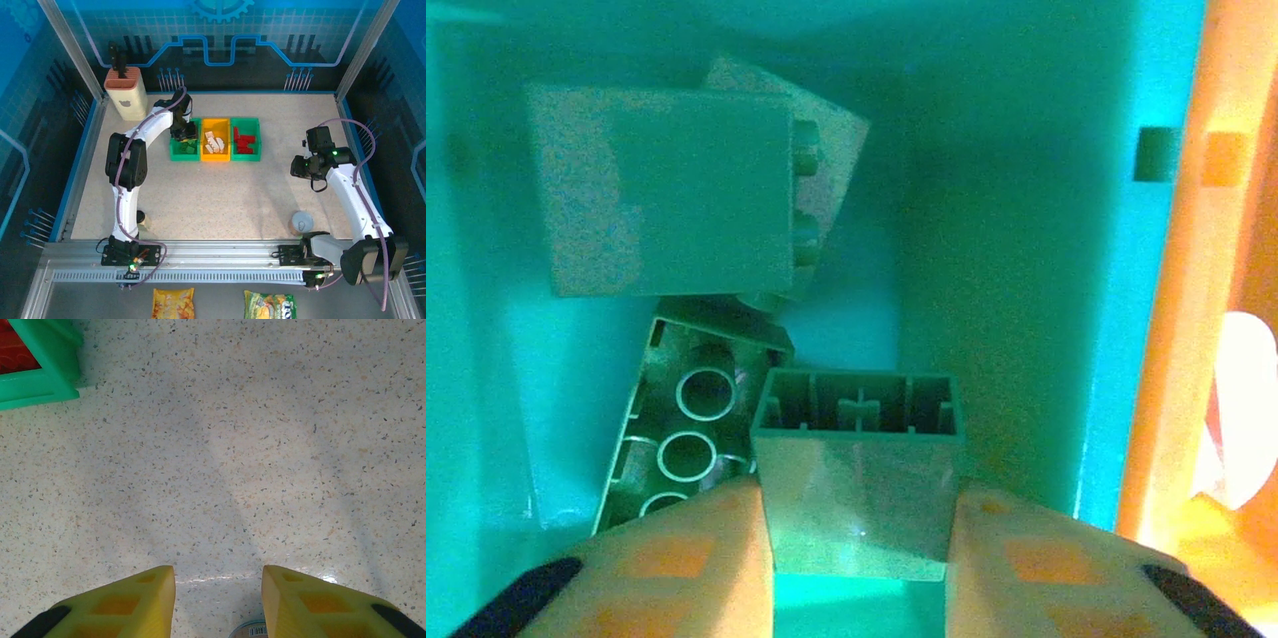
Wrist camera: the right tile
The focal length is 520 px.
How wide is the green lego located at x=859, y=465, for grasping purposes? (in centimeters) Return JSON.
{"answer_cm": 3.1}
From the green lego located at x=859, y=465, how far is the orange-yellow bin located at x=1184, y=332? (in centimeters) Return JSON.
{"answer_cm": 5.4}
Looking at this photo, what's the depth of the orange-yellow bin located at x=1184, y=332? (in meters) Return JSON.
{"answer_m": 0.079}
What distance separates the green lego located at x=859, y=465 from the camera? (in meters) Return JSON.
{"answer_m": 0.077}
